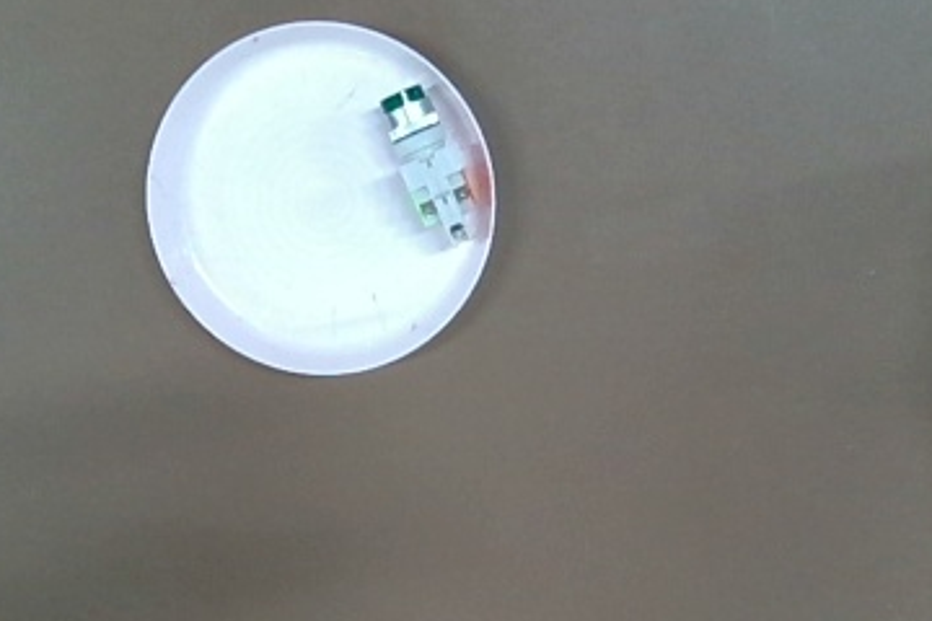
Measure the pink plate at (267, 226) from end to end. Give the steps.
Real size ≈ 18.8 cm
Endpoints: (321, 21), (321, 376)
Size in the image = 376 − 21 = 355 px
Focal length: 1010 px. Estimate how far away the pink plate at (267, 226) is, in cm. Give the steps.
Depth = focal length × real size / size in the image = 1010 × 18.8 / 355 = 53.5 cm
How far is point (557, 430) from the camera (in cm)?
57.2
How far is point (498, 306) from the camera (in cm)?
55.8
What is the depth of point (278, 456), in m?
0.579
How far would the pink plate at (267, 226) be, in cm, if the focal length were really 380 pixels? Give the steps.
Depth = focal length × real size / size in the image = 380 × 18.8 / 355 = 20.1 cm
